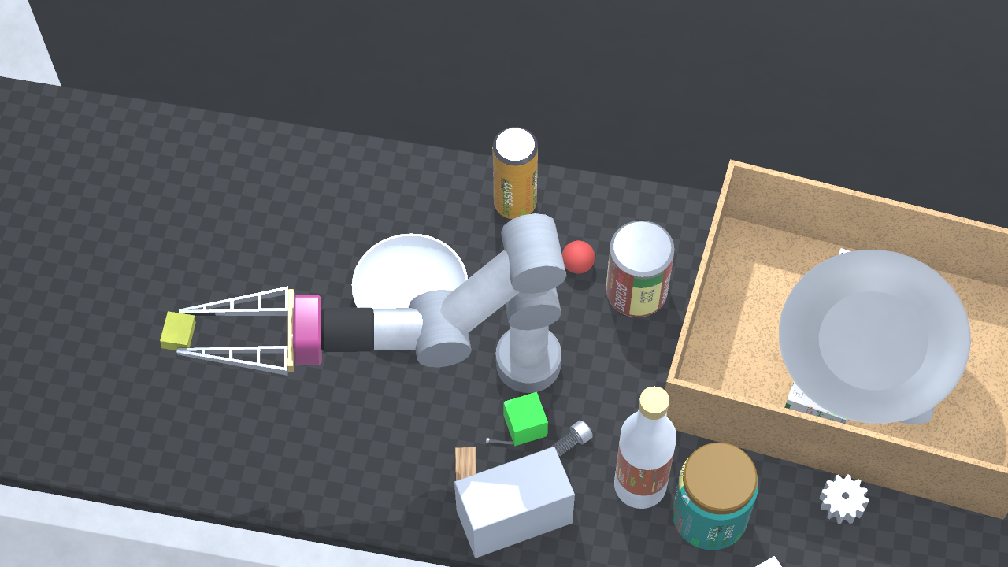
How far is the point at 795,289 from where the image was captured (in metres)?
2.06

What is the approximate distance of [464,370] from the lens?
211.1 centimetres

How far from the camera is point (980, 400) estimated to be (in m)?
2.09

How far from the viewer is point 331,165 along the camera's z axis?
7.365ft

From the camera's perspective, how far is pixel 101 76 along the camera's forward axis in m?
2.87

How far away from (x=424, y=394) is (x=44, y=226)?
1.716 ft

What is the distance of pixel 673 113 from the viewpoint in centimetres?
265.2

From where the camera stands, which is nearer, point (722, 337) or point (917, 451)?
point (917, 451)

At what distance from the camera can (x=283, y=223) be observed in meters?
2.21

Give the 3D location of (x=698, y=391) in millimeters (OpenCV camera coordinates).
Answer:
(214, 119, 1968)

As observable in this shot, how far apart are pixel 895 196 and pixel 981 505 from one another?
82.2cm

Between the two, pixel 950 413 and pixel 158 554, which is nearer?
pixel 950 413

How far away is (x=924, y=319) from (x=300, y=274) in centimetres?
73.7

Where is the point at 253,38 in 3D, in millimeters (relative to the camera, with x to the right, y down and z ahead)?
(-375, -366, 2690)

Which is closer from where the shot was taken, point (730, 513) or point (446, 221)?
point (730, 513)

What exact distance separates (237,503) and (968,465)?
31.86 inches

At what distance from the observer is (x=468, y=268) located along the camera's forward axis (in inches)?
85.64

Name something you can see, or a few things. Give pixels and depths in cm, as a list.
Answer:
- ball (578, 257): 213.9 cm
